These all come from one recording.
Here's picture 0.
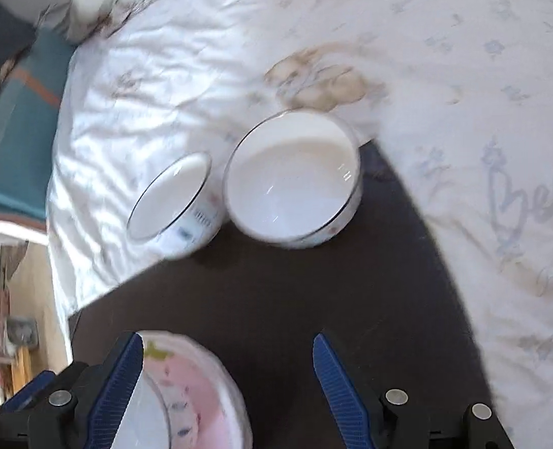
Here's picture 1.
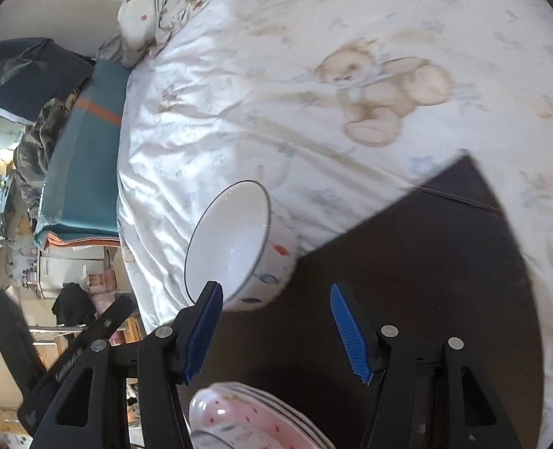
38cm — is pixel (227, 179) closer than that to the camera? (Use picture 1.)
yes
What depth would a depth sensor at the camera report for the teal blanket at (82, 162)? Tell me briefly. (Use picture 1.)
Looks like 43.3cm.
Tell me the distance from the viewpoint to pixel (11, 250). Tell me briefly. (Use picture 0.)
Somewhere near 181.1cm.
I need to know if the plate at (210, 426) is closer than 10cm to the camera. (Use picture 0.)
no
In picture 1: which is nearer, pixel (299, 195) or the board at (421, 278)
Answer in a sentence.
The nearer one is the board at (421, 278).
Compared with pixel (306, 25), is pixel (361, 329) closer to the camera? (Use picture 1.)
yes
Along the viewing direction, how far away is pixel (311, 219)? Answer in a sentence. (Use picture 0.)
It's 25.0cm away.
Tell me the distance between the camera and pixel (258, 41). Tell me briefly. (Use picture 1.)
Approximately 26.3cm.
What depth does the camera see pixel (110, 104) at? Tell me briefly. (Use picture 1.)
About 59.9cm.
